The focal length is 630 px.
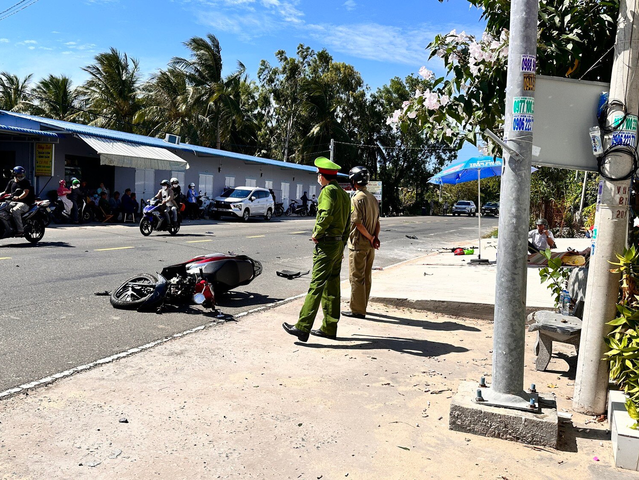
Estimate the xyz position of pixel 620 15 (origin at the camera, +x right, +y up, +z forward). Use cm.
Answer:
(204, 152, 430)

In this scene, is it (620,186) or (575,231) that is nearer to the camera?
(620,186)

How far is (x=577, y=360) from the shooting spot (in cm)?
536

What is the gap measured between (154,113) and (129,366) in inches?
1438

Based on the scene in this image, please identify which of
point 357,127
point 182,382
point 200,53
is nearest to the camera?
point 182,382

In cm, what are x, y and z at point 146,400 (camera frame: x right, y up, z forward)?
(-123, -113, 441)

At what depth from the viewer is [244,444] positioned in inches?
148

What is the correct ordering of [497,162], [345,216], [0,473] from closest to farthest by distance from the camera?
[0,473] < [345,216] < [497,162]

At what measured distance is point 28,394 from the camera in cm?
439

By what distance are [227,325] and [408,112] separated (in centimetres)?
310

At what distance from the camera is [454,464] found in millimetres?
3663

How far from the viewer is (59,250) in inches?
509

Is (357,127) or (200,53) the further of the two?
(357,127)

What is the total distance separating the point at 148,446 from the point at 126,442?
147 millimetres

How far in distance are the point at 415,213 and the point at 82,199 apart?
3945cm

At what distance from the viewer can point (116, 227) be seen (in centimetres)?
2130

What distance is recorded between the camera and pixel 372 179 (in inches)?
1945

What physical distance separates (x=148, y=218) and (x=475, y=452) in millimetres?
16076

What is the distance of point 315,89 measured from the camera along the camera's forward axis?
44.4 metres

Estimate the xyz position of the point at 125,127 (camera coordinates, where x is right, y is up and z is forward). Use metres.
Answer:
(-12.42, 7.21, 39.95)

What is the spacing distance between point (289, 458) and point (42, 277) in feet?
22.4

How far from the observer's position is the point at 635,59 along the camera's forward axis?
4.24 meters

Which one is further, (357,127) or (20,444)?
(357,127)
